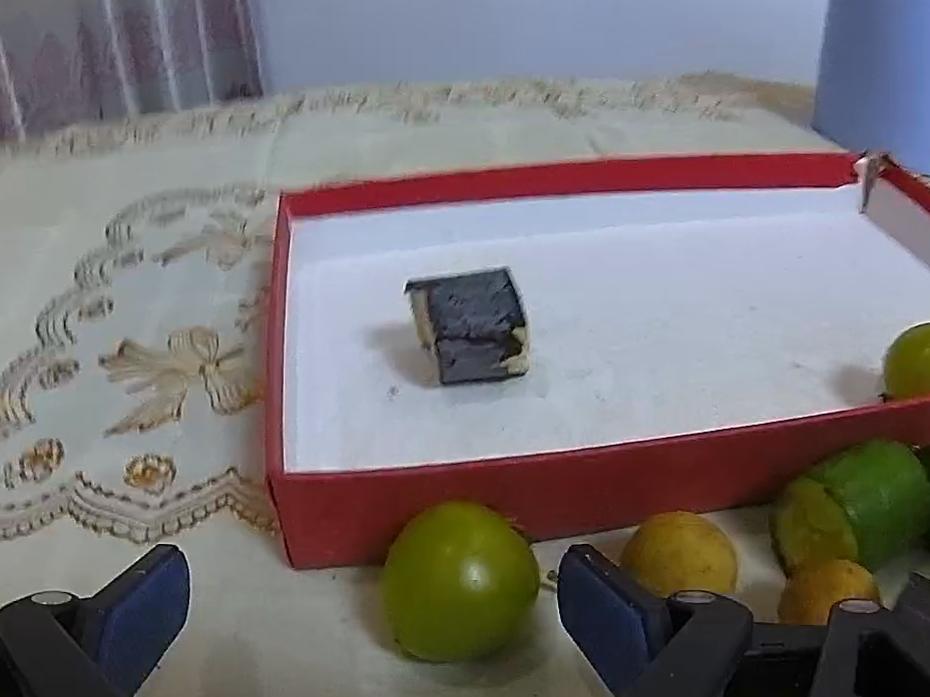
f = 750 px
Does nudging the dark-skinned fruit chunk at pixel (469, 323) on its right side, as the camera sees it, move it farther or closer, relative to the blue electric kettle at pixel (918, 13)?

farther

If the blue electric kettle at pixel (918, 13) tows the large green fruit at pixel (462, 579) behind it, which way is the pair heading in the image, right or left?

right

